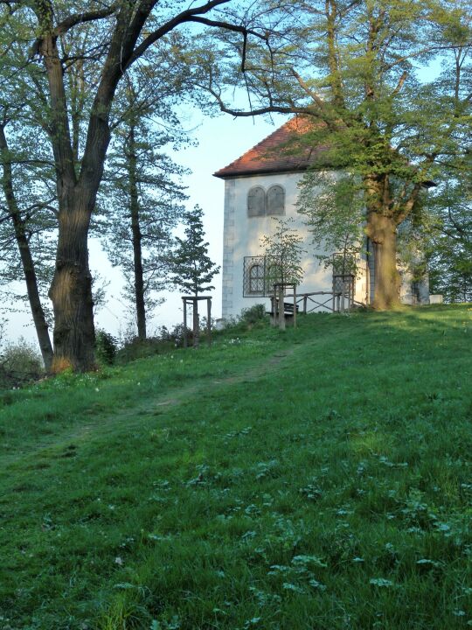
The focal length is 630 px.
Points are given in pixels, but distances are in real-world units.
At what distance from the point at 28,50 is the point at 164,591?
53.3 feet

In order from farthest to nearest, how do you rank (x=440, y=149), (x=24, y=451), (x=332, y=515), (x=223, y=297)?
1. (x=223, y=297)
2. (x=440, y=149)
3. (x=24, y=451)
4. (x=332, y=515)

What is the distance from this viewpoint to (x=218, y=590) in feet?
12.1

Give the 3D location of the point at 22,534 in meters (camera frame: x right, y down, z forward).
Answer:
(-1.76, 1.80, 5.20)

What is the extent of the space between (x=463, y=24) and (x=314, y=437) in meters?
24.6

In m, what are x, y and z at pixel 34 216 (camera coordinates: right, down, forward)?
(-7.57, -3.69, 23.72)

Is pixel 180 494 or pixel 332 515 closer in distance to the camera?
pixel 332 515

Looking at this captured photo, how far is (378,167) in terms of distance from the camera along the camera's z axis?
1054 inches

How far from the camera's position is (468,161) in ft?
84.2

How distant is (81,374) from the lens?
15070 millimetres

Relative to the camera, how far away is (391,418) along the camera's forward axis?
717 cm

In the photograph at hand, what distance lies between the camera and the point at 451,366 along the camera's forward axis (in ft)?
34.8

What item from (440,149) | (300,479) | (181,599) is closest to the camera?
(181,599)

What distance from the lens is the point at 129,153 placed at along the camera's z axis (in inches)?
966

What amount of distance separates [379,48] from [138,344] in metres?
16.1

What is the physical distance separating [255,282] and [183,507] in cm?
2893

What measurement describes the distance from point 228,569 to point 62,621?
1.01 meters

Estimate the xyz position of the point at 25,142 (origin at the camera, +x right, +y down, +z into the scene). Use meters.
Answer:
(-6.83, -5.61, 20.53)

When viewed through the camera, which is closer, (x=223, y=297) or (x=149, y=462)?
(x=149, y=462)

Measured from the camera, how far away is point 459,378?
9.16m

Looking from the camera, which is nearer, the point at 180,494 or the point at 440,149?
the point at 180,494

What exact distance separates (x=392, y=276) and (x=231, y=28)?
1502cm

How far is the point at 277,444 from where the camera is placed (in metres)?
6.94
